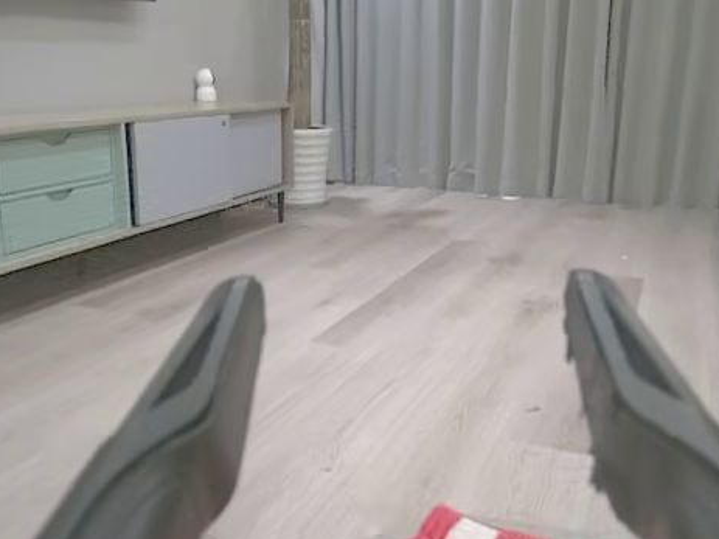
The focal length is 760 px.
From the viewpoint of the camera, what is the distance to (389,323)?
2.015 metres

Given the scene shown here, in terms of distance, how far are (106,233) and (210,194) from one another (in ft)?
1.751

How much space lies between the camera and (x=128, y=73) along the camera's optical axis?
280.5cm

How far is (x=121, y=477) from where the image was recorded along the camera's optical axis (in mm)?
76

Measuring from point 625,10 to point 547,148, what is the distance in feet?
2.524

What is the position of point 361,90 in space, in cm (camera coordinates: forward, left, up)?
(419.0, -1.1, 99.9)

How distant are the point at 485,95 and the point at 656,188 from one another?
992 millimetres

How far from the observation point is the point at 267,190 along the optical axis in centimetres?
313.3

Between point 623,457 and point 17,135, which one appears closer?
point 623,457

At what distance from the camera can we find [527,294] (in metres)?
2.254

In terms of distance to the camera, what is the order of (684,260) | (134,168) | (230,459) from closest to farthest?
(230,459) → (134,168) → (684,260)

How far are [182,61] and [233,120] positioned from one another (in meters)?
0.488

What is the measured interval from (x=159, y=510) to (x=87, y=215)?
2262 mm

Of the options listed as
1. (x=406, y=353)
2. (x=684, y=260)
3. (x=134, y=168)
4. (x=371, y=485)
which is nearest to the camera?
(x=371, y=485)

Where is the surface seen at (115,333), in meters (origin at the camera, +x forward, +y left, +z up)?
(1.956, 0.611, -0.158)

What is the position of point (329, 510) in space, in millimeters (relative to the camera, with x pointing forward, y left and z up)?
(1194, 44, -371)

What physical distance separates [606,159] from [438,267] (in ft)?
5.418

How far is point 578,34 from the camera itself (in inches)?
143.58

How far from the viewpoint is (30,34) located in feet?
7.801

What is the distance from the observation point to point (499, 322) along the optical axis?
2.006 meters

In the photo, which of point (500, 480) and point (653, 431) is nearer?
point (653, 431)

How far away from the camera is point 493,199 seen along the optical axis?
3.819m

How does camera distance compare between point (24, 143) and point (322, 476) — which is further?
point (24, 143)
